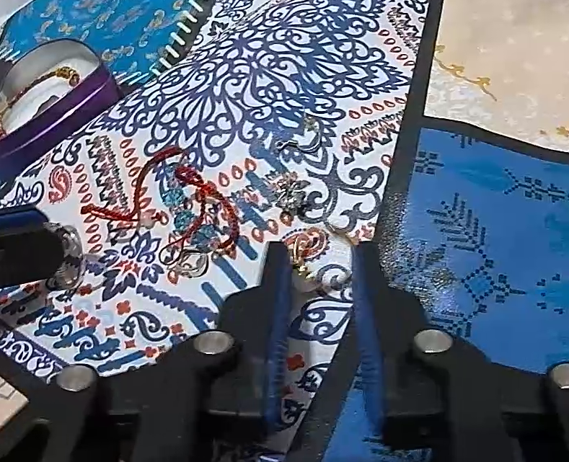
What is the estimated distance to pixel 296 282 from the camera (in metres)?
0.128

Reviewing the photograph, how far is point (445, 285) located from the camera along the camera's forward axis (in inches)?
4.63

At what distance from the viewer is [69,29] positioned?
311mm

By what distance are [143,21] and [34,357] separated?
0.253 metres

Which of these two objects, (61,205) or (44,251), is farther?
(61,205)

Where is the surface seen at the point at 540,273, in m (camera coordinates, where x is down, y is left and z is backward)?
(0.015, -0.073, -0.113)

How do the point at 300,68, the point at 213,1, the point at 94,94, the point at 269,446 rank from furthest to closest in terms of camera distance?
the point at 213,1
the point at 94,94
the point at 300,68
the point at 269,446

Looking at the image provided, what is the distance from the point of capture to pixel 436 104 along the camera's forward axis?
15.6 cm

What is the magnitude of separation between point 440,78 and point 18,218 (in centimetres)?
17.1

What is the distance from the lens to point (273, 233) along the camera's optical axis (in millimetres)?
138

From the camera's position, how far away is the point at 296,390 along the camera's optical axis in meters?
0.103

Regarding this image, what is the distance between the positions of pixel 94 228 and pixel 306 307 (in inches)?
3.40

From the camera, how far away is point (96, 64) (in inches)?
8.98

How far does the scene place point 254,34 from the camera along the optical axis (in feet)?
0.595

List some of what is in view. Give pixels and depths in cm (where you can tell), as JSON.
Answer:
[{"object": "tin", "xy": [54, 112], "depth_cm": 21.1}, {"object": "gold ring", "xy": [310, 249]}]

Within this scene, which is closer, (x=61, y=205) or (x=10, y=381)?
(x=10, y=381)

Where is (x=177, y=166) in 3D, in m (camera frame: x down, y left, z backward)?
(-0.023, 0.039, -0.158)

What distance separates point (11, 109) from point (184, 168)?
169 millimetres
